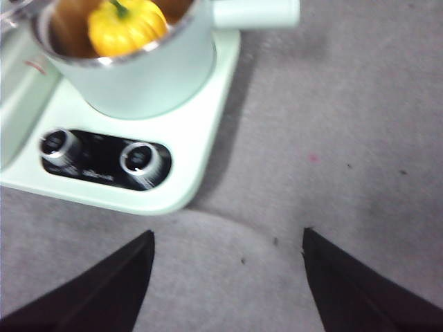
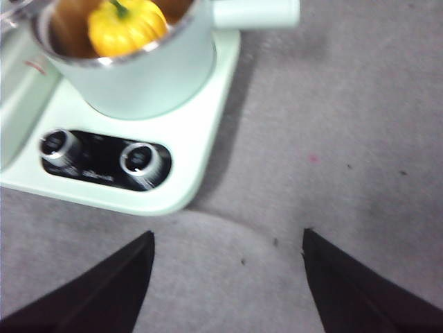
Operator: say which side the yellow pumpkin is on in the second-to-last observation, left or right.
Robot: left
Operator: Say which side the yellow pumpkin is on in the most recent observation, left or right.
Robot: left
